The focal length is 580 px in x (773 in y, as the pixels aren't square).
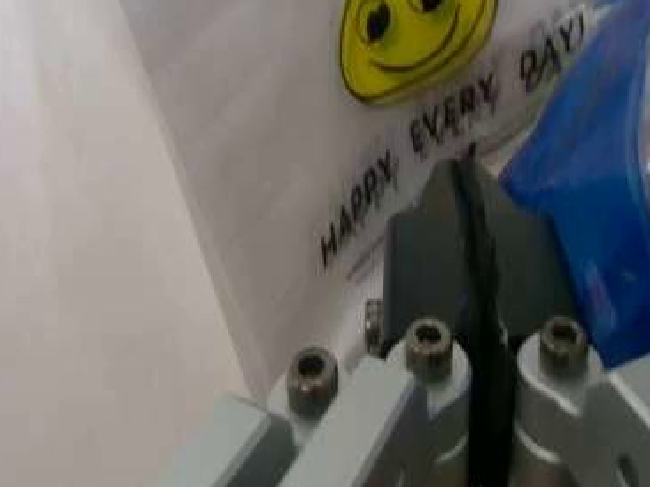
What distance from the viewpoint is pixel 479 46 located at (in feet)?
1.138

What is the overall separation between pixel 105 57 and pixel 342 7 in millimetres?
122

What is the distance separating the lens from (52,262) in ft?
1.002

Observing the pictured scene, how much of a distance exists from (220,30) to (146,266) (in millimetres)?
118

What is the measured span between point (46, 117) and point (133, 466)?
153mm

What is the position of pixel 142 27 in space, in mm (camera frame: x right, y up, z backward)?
(-68, 62, -228)

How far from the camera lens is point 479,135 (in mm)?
370

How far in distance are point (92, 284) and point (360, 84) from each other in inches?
6.40

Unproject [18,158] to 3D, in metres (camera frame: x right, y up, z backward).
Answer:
(-0.140, 0.030, -0.288)

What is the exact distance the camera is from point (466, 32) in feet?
1.122

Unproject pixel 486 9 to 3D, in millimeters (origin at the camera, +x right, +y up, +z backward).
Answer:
(100, 108, -340)

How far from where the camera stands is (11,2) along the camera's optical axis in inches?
10.72

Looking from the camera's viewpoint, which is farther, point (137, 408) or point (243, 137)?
point (137, 408)

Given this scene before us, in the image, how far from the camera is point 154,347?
1.116ft

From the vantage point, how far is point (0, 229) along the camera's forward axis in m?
0.292

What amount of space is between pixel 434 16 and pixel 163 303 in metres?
0.199

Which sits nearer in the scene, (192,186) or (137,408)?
(192,186)

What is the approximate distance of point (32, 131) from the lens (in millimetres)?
288

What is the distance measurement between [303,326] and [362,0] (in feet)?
0.464

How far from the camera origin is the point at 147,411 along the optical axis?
0.346 meters
